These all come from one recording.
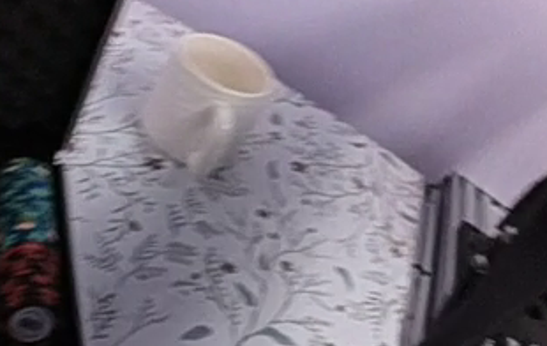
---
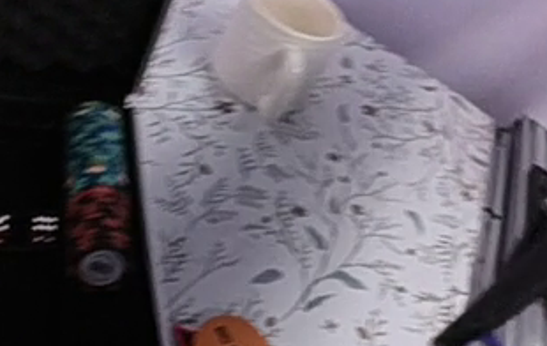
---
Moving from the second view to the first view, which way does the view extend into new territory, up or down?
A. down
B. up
B. up
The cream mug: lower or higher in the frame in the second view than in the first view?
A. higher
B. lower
A. higher
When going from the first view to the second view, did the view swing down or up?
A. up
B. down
B. down
